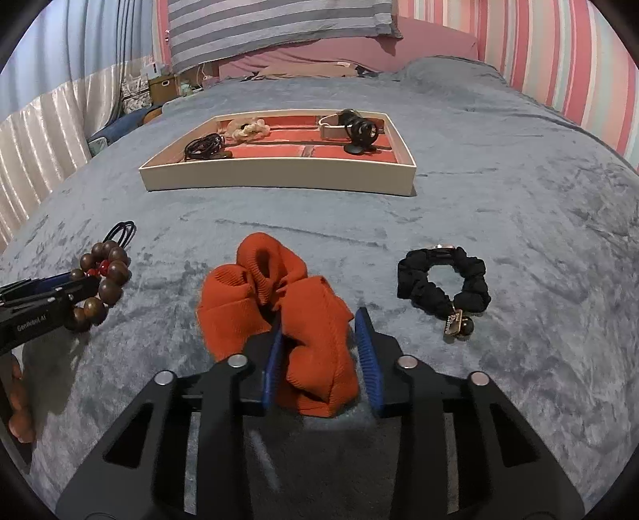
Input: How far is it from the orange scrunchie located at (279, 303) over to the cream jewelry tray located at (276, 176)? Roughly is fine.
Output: Around 17 cm.
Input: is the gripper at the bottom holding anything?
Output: Its open jaws are on either side of the orange-red scrunchie, but it doesn't look firmly gripped.
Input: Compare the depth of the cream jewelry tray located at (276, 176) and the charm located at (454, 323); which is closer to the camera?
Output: The charm, by the look of it.
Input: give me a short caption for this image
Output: Scrunchies and hair ties lie on a gray bedspread around a shallow tray, with gripper jaws in the foreground.
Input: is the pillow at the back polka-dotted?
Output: No, the patterned pillow at the back has stripes, not polka dots.
